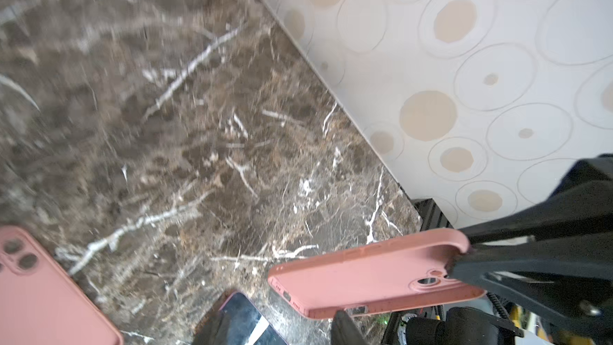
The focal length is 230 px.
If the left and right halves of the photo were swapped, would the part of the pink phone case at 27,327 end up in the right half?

yes

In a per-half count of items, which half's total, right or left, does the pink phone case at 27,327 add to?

left

